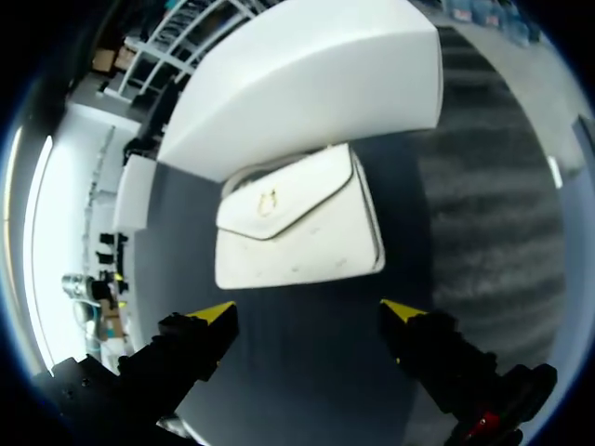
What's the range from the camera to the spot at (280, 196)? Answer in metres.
It's about 0.199 m away.

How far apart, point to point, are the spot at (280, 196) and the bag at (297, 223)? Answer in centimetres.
Roughly 3.7 cm in a straight line.

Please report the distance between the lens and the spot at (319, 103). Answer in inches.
Depth: 7.0 in.

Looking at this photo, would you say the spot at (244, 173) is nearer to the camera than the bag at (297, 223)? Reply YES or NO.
NO.

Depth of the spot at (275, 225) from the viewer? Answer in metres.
The depth is 0.193 m.

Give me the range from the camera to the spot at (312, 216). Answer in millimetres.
It's roughly 178 mm from the lens.

